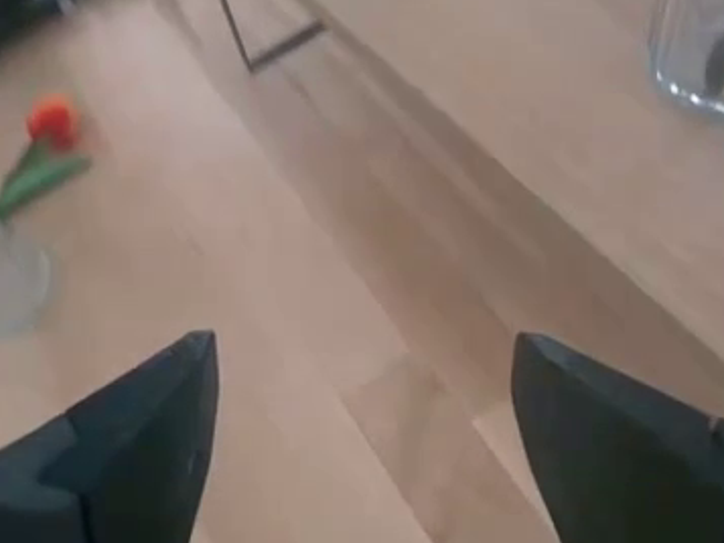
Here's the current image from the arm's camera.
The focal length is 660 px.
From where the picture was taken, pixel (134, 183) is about 0.454 m away.
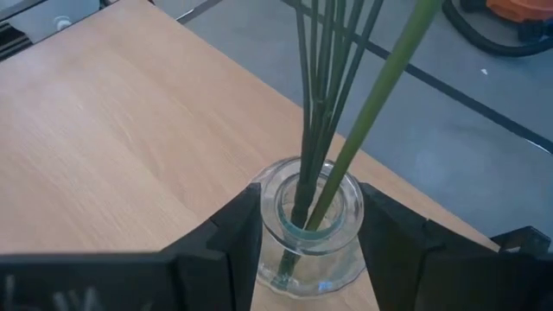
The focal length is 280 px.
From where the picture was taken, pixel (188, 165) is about 0.186 m away.
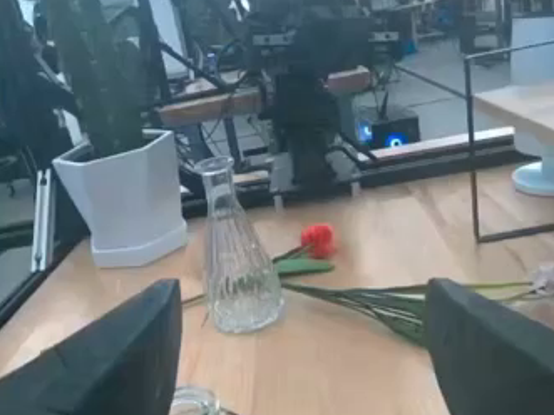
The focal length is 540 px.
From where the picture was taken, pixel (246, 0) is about 0.587 m away.
